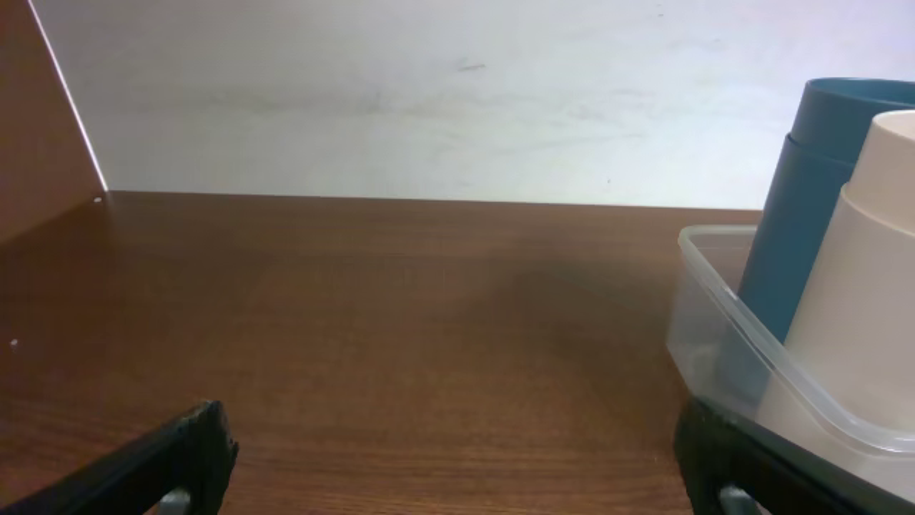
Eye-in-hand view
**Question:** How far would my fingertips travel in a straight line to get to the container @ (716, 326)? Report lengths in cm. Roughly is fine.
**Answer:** Approx. 25 cm

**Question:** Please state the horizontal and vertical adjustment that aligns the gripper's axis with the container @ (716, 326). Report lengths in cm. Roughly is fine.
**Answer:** Right 16 cm, then down 9 cm

